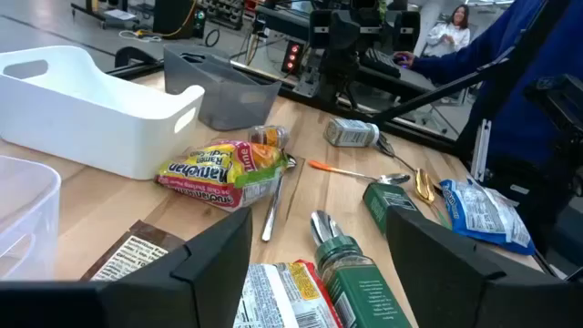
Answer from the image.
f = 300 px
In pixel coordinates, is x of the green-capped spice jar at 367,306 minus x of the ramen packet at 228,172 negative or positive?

positive

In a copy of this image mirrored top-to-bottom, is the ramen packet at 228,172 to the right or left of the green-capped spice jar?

left

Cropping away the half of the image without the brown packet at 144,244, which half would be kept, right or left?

left

